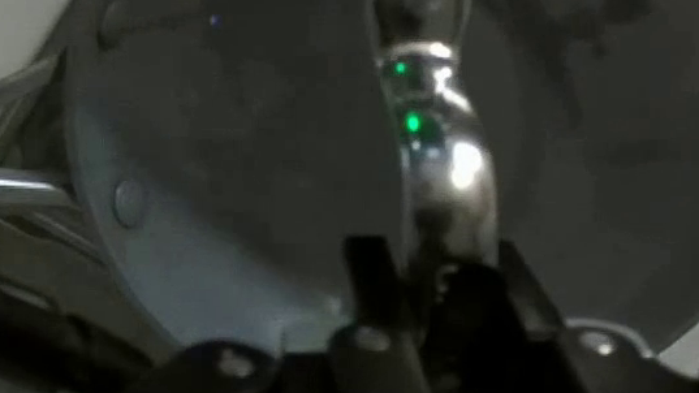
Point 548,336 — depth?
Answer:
I'd say 140 mm.
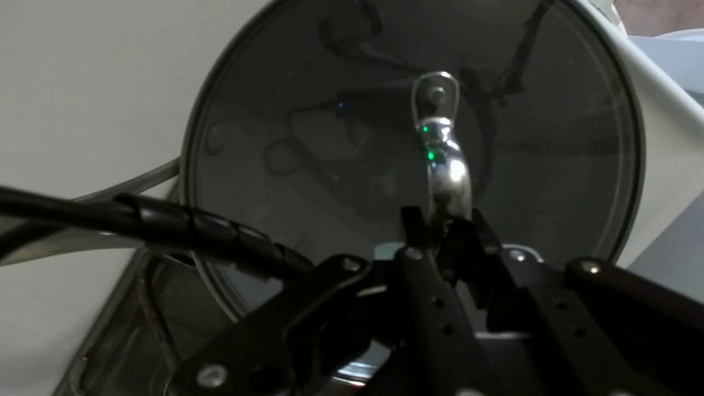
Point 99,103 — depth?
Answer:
I'd say 258 mm.
